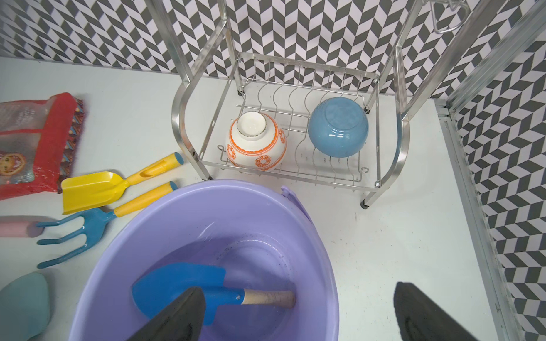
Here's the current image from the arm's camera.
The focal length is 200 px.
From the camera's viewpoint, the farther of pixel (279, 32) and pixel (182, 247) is pixel (279, 32).
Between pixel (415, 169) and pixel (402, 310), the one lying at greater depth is pixel (415, 169).
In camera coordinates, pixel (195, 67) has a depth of 0.304 m.
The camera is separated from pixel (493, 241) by 0.373 m.
